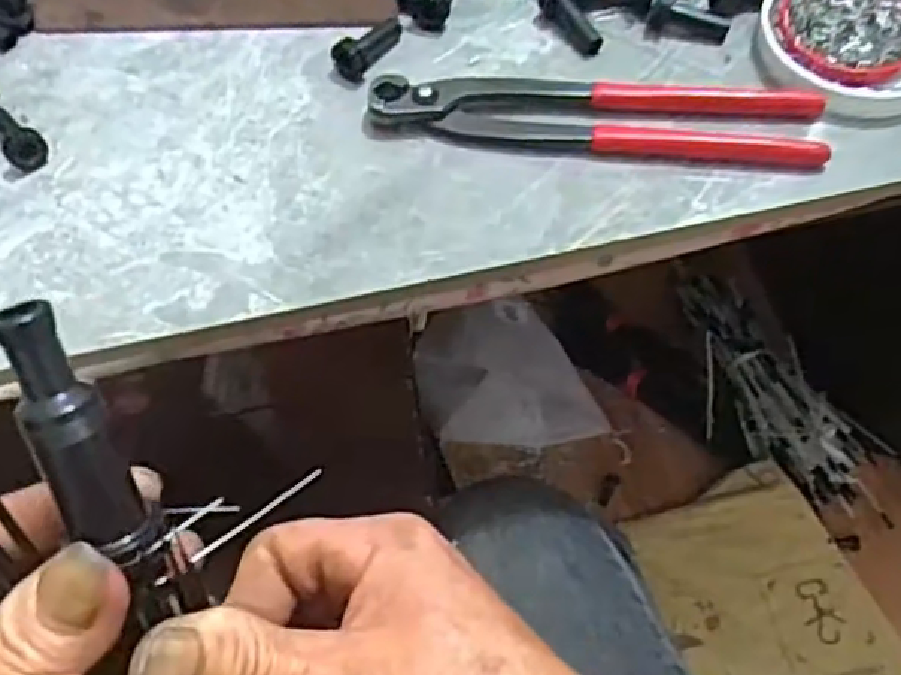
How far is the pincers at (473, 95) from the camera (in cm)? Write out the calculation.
Edges: (367, 95), (821, 116)
Actual size ≈ 20.3 cm
Size in the image = √((821 - 367)² + (116 - 95)²) = 454 px
Focal length ≈ 930 px
Distance = focal length · actual size / size in the image = 930 · 20.3 / 454 = 41.6 cm
